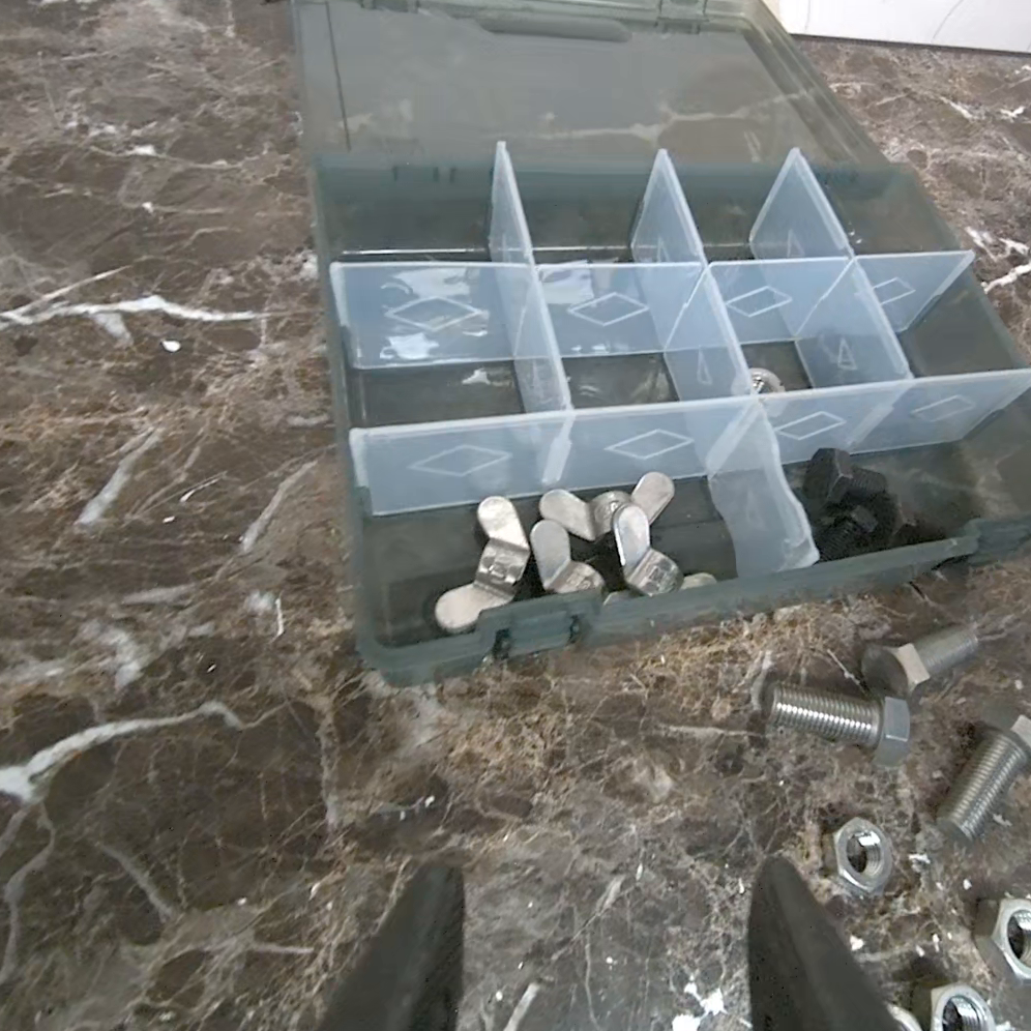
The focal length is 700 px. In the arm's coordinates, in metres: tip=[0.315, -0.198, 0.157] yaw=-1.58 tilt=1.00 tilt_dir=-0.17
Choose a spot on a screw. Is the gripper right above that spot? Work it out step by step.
Screw: pixel (850, 719)
Spot straight below the gripper: (494, 918)
Offset right in the image ≈ 0.125 m
Offset up in the image ≈ 0.060 m
Image right, in the arm's axes = (cos(yaw), sin(yaw)) = (cos(-1.58), sin(-1.58)) = (-0.009, -1.000)
Image up, in the arm's axes = (-sin(yaw), cos(yaw)) = (1.000, -0.009)
Move = offset right × image right + offset up × image up = 0.125 × (-0.009, -1.000) + 0.060 × (1.000, -0.009) = (0.059, -0.126) m
New position = tip + move = (0.315, -0.198) + (0.059, -0.126) = (0.374, -0.324) m
Distance to move = √(0.059² + (-0.126)²) = 0.139 m
Lined up (within 0.02 m)? 0.139 ≥ 0.02, so no
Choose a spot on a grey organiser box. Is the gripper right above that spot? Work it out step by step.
Grey organiser box: pixel (615, 218)
Spot straight below the gripper: (494, 918)
Offset right in the image ≈ 0.035 m
Offset up in the image ≈ 0.278 m
Image right, in the arm's axes = (cos(yaw), sin(yaw)) = (cos(-1.58), sin(-1.58)) = (-0.009, -1.000)
Image up, in the arm's axes = (-sin(yaw), cos(yaw)) = (1.000, -0.009)
Move = offset right × image right + offset up × image up = 0.035 × (-0.009, -1.000) + 0.278 × (1.000, -0.009) = (0.278, -0.038) m
New position = tip + move = (0.315, -0.198) + (0.278, -0.038) = (0.593, -0.236) m
Distance to move = √(0.278² + (-0.038)²) = 0.281 m
Lined up (within 0.02 m)? 0.281 ≥ 0.02, so no
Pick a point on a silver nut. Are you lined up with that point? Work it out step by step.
Silver nut: pixel (1015, 939)
Spot straight below the gripper: (494, 918)
Offset right in the image ≈ 0.190 m
Offset up in the image ≈ -0.007 m
Image right, in the arm's axes = (cos(yaw), sin(yaw)) = (cos(-1.58), sin(-1.58)) = (-0.009, -1.000)
Image up, in the arm's axes = (-sin(yaw), cos(yaw)) = (1.000, -0.009)
Move = offset right × image right + offset up × image up = 0.190 × (-0.009, -1.000) + (-0.007) × (1.000, -0.009) = (-0.009, -0.190) m
New position = tip + move = (0.315, -0.198) + (-0.009, -0.190) = (0.306, -0.388) m
Distance to move = √((-0.009)² + (-0.190)²) = 0.190 m
Lined up (within 0.02 m)? 0.190 ≥ 0.02, so no
